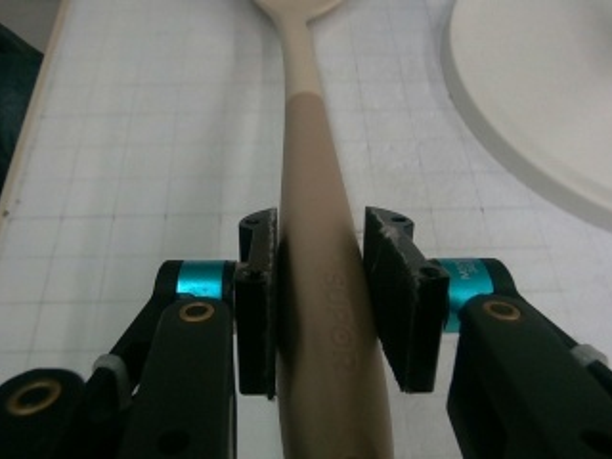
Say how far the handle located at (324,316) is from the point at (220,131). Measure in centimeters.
about 14.7 centimeters
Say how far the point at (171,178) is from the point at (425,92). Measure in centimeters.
about 13.8 centimeters
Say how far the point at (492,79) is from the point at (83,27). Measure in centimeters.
about 22.9 centimeters
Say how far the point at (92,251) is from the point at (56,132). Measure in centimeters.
about 7.2 centimeters
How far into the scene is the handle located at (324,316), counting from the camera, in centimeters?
about 8.2 centimeters
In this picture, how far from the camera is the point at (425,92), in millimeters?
about 222 millimeters
